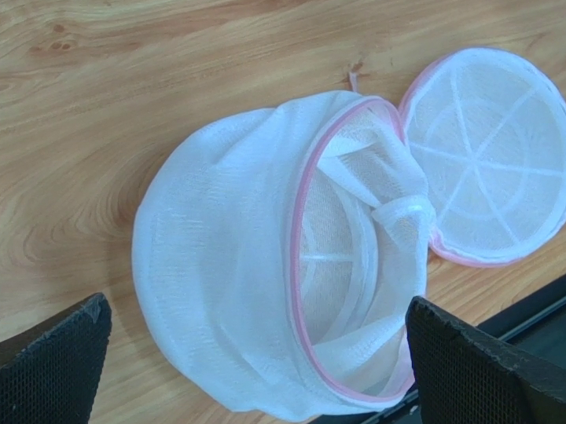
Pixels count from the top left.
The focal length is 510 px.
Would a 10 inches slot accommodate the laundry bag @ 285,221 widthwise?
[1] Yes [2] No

[1]

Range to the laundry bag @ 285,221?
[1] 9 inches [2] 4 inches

[1]

